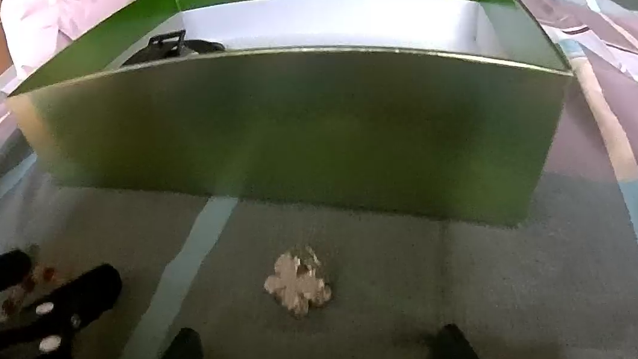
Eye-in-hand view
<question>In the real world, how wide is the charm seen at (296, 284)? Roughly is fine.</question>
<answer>0.02 meters</answer>
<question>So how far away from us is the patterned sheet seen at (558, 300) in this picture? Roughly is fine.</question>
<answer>0.12 meters</answer>
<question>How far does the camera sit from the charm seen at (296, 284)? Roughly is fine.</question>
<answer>0.13 meters</answer>
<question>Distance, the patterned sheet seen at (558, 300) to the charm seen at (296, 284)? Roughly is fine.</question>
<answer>0.10 meters</answer>
